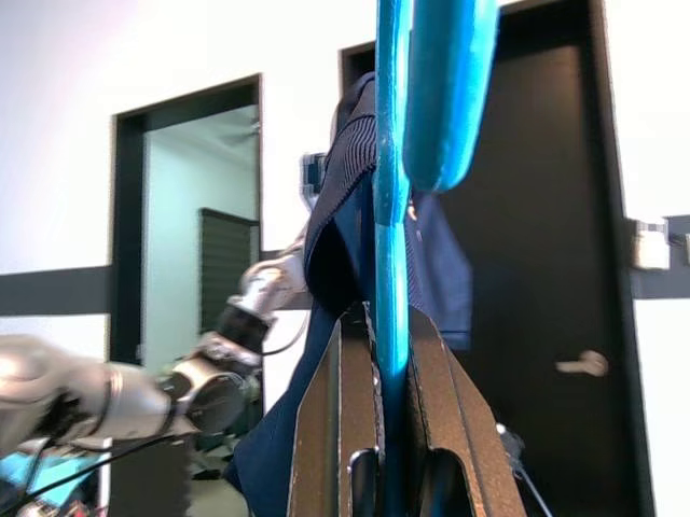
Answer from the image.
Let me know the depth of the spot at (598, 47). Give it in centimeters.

118.5 cm

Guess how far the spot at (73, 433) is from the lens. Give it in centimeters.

35.2 cm

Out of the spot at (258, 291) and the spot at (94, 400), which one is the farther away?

the spot at (258, 291)

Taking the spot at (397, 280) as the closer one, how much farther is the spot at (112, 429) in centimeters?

29.5 cm

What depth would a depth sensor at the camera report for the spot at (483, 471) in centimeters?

6.0 cm

